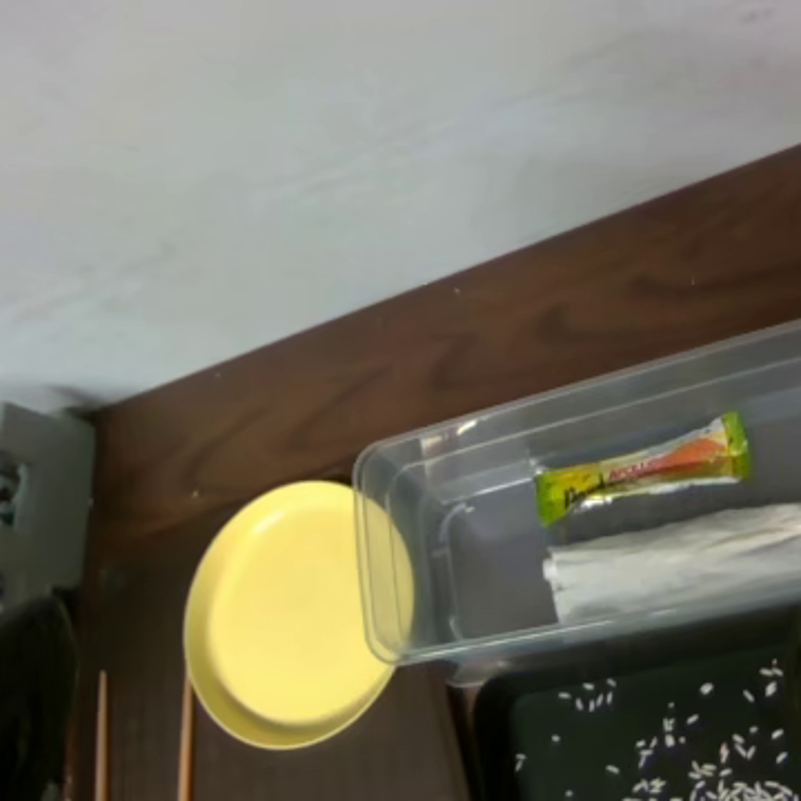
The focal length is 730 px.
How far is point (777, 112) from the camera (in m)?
0.513
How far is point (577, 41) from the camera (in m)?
0.440
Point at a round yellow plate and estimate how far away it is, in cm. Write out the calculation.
Position in the image: (285, 668)
Endpoints: (253, 502), (305, 743)
Span in the image = √((305 - 253)² + (743 - 502)²) = 247 px
True span ≈ 18.0 cm
Distance = focal length · true span / span in the image = 730 · 18.0 / 247 = 53.2 cm
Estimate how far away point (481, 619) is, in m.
0.477
